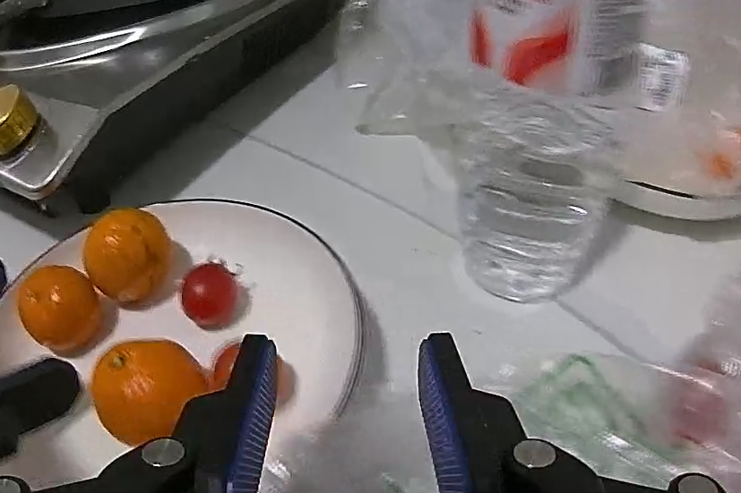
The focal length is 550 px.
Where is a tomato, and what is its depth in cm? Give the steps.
Pixel: (207, 291)
Endpoints: (188, 273), (232, 317)
Apparent span = √((232 - 188)² + (317 - 273)²) = 62 px
Real span ≈ 2.7 cm
Distance = focal length × real span / apparent span = 550 × 2.7 / 62 = 24.0 cm
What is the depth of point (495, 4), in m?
0.182
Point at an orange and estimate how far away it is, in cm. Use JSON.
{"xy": [142, 384], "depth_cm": 17.3}
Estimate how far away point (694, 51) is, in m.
0.244
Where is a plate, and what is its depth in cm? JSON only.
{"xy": [301, 299], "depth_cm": 23.6}
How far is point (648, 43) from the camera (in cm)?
25.3
